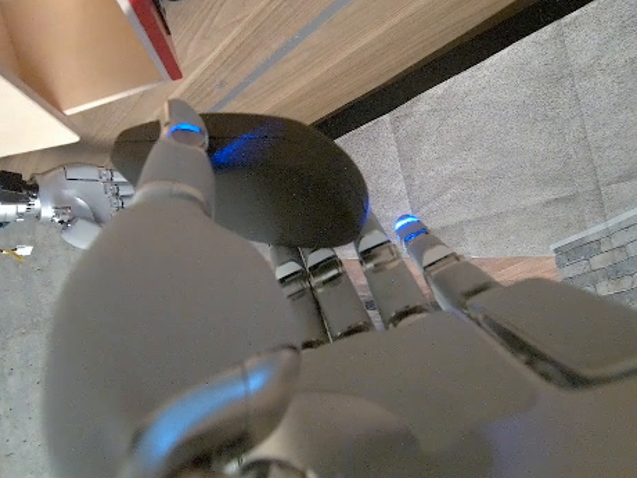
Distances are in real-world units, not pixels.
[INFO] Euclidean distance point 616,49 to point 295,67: 0.368 meters
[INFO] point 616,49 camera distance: 0.405 meters
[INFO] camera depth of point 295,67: 0.447 meters
